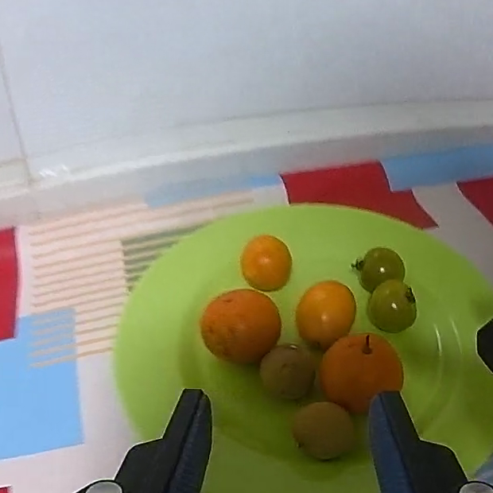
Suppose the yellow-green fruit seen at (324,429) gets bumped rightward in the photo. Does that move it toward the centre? No
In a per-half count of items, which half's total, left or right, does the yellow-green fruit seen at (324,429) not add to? Left
